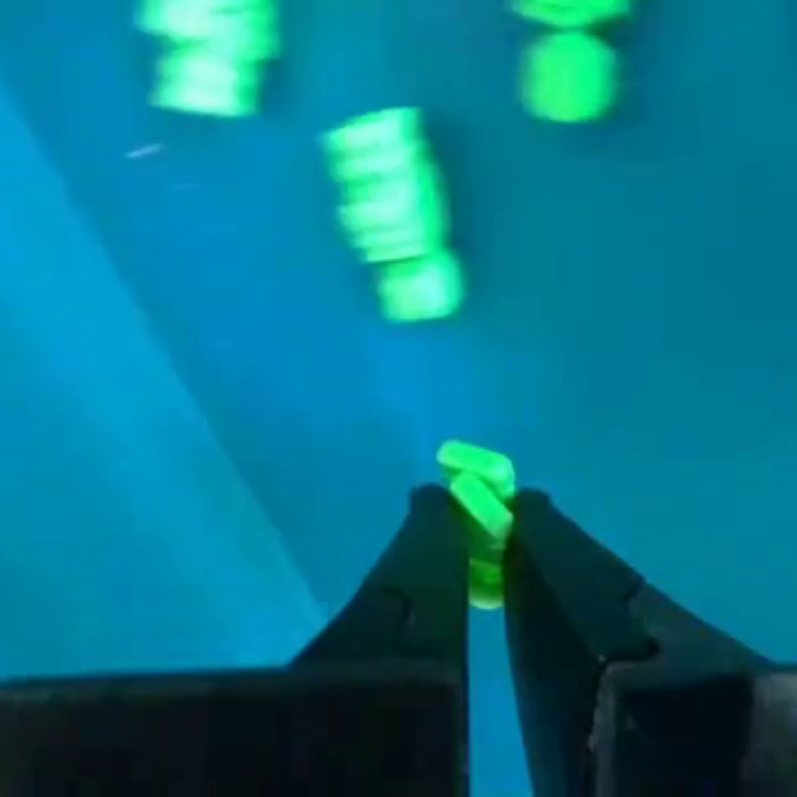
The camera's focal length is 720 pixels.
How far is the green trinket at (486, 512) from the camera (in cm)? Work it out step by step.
Actual span ≈ 2.0 cm
Edge pixels: (472, 447), (504, 589)
Span in pixels = √((504 − 472)² + (589 − 447)²) = 146 px
Depth = focal length × actual span ÷ span in pixels = 720 × 2.0 ÷ 146 = 9.9 cm
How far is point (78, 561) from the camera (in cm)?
14.0
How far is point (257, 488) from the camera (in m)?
0.173
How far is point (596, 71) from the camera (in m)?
0.103
